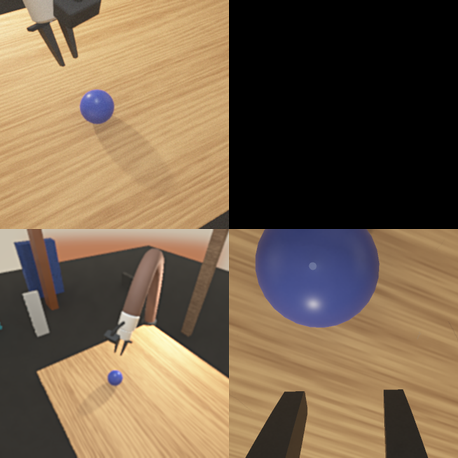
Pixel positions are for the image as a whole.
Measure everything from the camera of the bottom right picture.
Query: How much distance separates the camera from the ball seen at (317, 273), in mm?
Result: I'd say 177 mm.
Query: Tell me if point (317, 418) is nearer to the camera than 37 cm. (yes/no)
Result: yes
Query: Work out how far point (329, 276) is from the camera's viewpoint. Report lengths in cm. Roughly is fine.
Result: The camera is 18 cm from point (329, 276).
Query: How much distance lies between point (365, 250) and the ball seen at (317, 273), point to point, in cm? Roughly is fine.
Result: Estimated: 3 cm.
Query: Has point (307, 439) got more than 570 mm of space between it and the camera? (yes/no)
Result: no
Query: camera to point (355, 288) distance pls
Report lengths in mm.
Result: 187 mm from the camera.
